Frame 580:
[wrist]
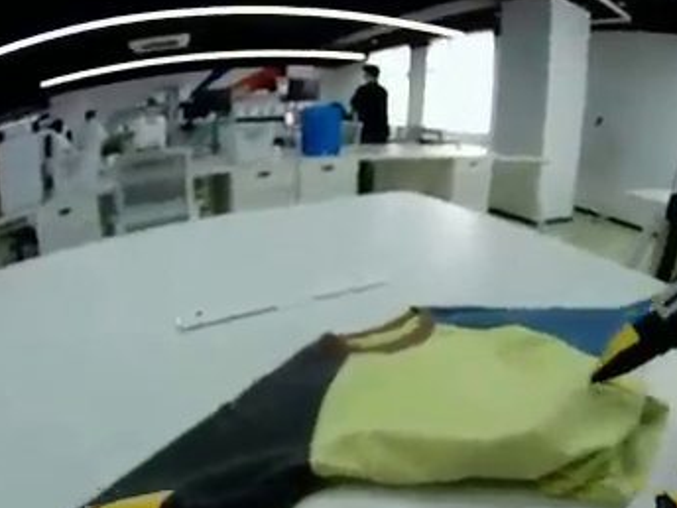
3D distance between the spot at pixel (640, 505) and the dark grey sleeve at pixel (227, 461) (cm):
30.4
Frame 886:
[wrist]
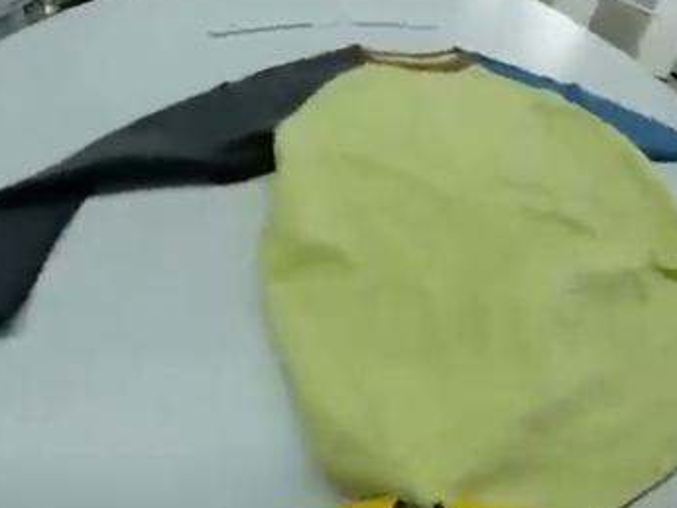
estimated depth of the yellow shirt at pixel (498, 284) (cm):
20.3
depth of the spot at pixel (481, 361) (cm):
17.3
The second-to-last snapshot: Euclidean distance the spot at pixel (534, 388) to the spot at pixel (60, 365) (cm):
51.5
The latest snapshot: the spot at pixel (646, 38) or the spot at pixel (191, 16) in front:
spot at pixel (191, 16)
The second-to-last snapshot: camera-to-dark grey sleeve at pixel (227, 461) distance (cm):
27.2
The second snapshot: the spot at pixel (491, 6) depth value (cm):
66.3
